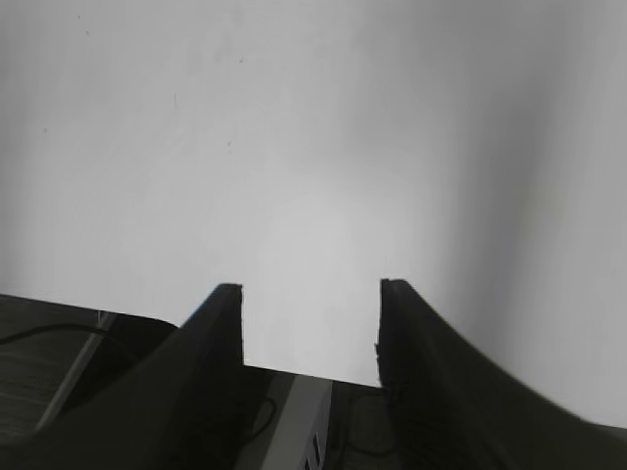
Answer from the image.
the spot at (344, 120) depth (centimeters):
30.0
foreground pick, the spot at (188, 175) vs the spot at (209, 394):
spot at (209, 394)
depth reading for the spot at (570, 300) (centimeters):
30.0
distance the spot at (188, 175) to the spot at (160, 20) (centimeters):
9.9
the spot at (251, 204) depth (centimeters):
32.0
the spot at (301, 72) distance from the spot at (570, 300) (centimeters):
21.9
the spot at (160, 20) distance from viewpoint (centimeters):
30.6
